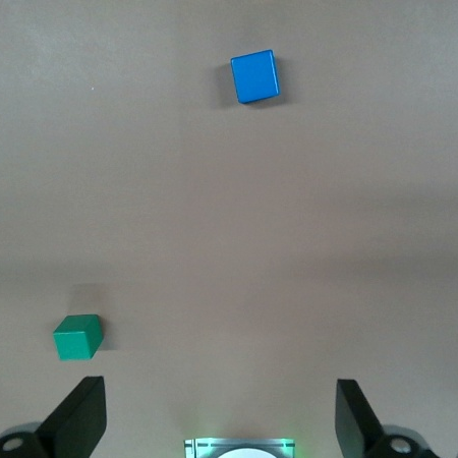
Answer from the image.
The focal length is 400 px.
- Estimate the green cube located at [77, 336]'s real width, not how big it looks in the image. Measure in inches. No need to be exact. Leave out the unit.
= 3
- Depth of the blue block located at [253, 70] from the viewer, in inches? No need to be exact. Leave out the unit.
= 18
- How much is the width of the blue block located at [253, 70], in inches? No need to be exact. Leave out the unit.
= 2
